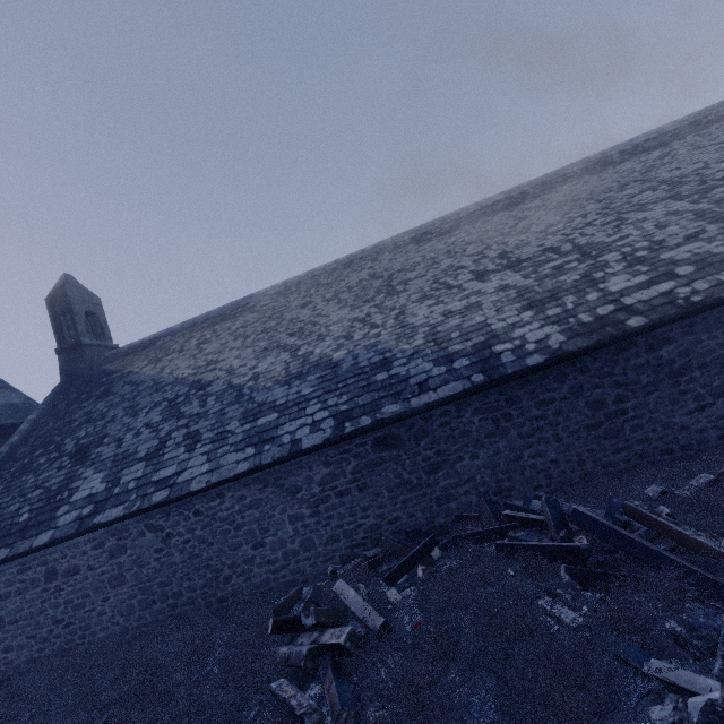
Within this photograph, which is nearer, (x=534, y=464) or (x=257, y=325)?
(x=534, y=464)

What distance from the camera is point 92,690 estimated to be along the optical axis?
6.06 meters

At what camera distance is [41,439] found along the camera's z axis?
11.9 metres

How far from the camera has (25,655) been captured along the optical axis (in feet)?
27.2

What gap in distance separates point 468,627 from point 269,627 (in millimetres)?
3112

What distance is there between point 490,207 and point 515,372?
9.17 metres

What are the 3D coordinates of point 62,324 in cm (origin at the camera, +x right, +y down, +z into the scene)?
(-1266, -160, 1531)

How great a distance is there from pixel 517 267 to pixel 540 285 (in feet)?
4.06

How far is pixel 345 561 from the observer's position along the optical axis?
752 cm

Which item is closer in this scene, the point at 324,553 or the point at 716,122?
the point at 324,553

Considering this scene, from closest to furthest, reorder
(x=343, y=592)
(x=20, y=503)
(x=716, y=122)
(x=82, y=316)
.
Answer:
(x=343, y=592)
(x=20, y=503)
(x=716, y=122)
(x=82, y=316)

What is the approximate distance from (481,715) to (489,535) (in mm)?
3111

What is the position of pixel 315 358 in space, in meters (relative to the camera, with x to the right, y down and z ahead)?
(-1.29, -0.11, 9.93)

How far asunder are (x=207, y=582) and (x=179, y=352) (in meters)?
8.10

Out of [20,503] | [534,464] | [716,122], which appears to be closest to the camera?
[534,464]

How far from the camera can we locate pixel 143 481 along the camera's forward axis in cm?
861

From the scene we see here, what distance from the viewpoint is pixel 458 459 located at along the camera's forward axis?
7.38 metres

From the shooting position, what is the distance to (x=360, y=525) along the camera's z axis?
754 cm

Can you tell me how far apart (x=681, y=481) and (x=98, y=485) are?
12.3m

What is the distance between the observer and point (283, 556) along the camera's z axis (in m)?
7.69

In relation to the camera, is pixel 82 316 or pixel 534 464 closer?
pixel 534 464

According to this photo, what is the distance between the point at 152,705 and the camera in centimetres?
512

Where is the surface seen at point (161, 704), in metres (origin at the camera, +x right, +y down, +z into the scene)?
(-2.77, 4.73, 5.00)
